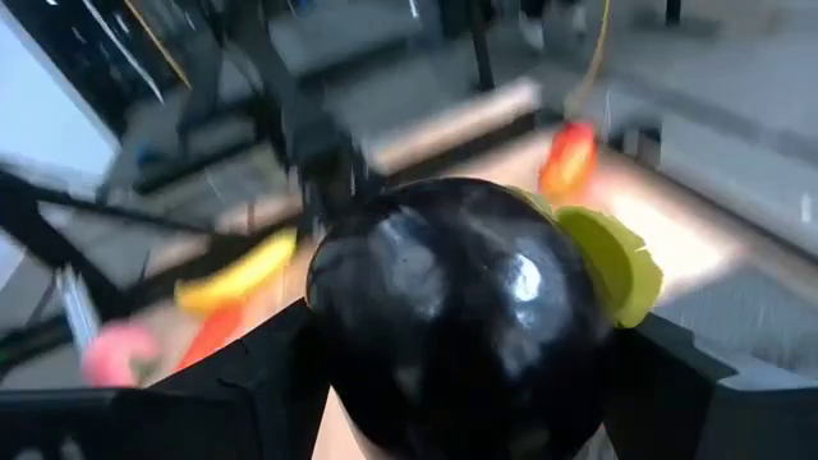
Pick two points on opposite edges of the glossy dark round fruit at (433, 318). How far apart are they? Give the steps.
Actual size ≈ 5.4 cm
Endpoints: (315, 318), (607, 318)
Size in pixels = 607 - 315 = 292 px
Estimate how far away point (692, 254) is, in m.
0.414
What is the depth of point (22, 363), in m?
0.584
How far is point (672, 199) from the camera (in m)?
0.475
